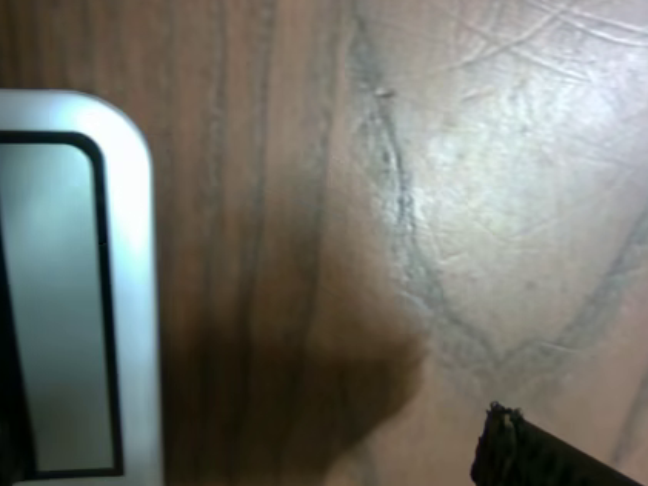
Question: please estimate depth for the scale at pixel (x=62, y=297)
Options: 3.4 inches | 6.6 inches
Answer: 3.4 inches

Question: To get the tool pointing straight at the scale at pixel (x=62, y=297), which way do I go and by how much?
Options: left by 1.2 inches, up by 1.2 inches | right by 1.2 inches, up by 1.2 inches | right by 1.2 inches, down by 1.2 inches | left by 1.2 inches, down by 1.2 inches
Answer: left by 1.2 inches, up by 1.2 inches

